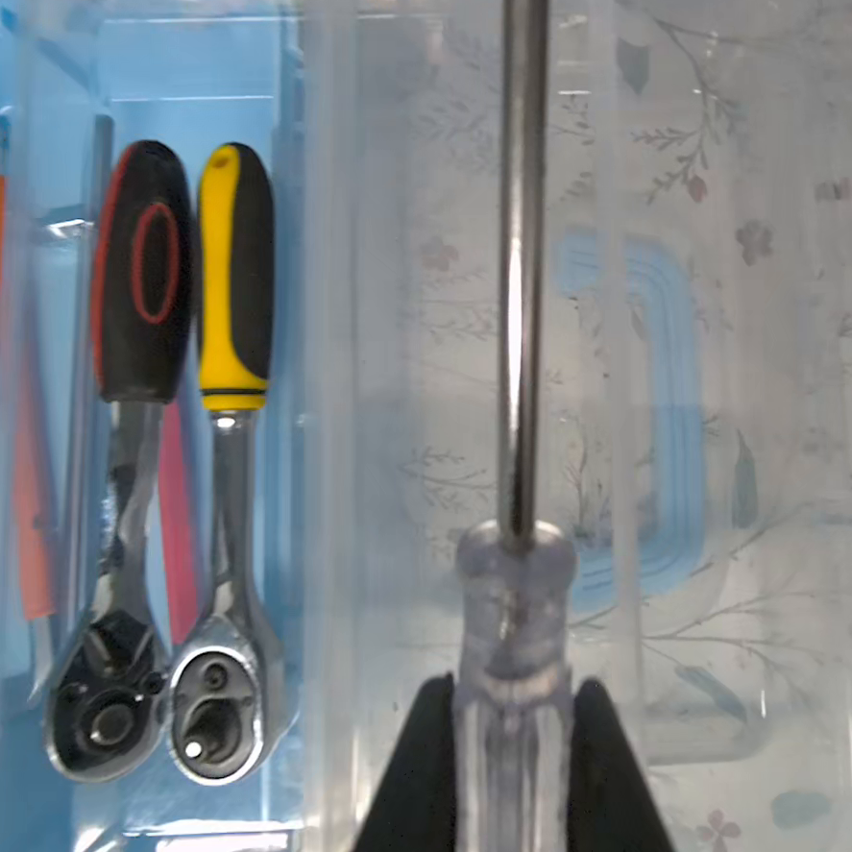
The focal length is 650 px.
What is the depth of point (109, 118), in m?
0.254
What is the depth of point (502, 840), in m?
0.069
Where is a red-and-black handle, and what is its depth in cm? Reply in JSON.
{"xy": [142, 305], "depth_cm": 16.2}
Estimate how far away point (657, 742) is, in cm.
24.0
